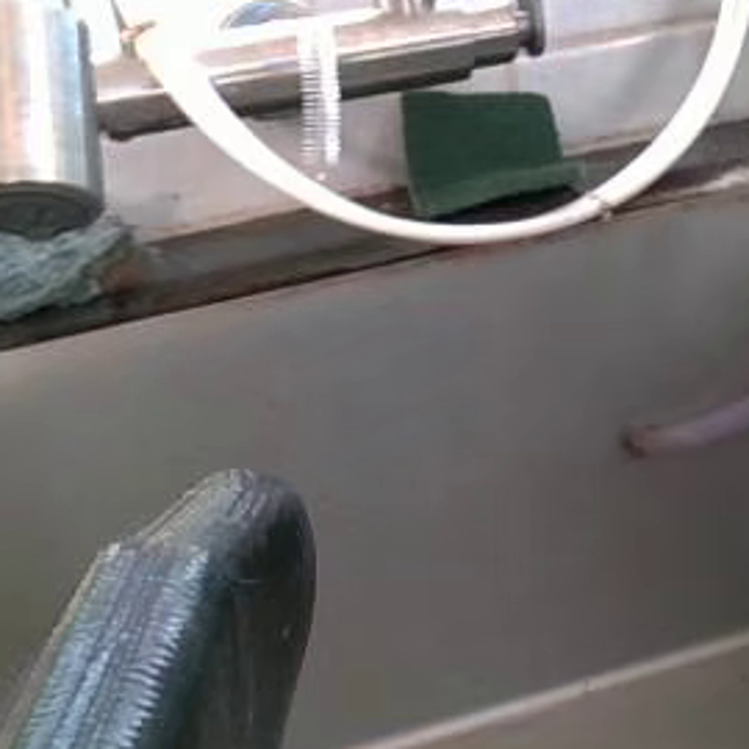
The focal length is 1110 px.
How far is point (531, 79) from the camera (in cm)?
45.7
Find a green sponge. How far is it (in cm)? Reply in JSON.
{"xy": [478, 148], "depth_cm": 44.0}
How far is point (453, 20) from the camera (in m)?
0.398
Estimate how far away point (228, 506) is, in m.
0.086
